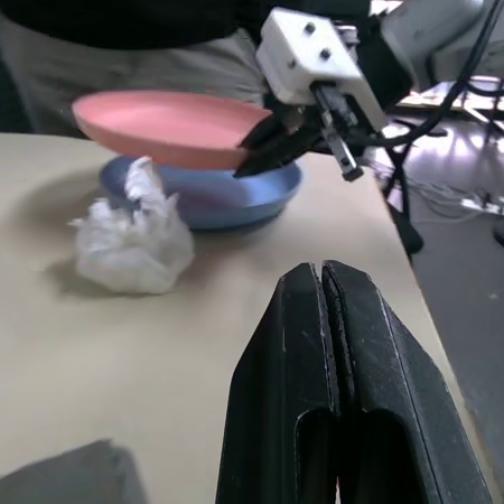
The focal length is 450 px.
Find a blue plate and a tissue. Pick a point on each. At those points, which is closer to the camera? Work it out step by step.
Blue plate: at (257, 204), depth ≈ 37.3 cm
Tissue: at (137, 251), depth ≈ 28.6 cm
Compare the depths: 28.6 < 37.3
Answer: tissue
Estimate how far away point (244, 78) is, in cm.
77.3
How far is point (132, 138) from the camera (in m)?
0.316
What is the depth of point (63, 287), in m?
0.298
